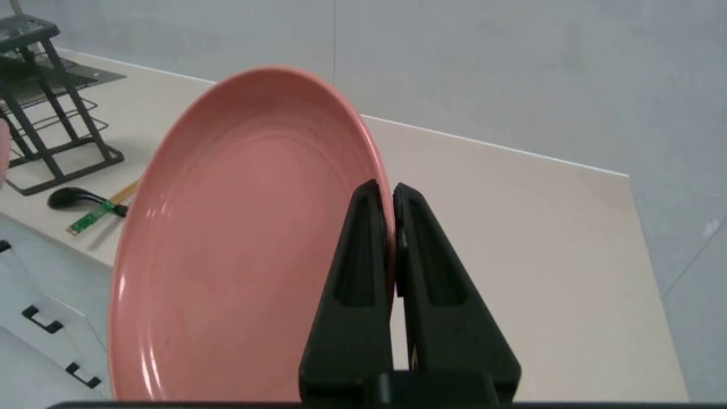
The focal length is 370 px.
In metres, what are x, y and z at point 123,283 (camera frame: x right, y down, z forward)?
(-0.121, 0.039, 0.185)

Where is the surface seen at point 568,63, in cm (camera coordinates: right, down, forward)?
(35.1, -24.3, 61.6)

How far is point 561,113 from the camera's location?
66.5 centimetres

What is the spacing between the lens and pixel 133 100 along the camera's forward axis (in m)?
0.831

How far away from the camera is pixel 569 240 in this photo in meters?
0.505

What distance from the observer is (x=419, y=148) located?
692 mm

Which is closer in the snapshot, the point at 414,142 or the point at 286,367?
the point at 286,367

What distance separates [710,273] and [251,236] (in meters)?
0.922

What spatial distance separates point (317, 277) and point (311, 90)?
0.241ft

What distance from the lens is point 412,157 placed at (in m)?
0.664

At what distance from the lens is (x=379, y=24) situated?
0.718m

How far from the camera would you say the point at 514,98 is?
0.686 m

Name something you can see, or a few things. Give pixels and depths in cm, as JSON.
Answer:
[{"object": "plate", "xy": [237, 227], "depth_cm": 17.1}]

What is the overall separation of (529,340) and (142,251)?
365mm

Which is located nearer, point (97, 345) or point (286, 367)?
point (286, 367)

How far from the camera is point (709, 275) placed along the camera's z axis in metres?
0.715

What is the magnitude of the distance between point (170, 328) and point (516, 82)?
0.681 m

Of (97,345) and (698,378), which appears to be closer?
(97,345)
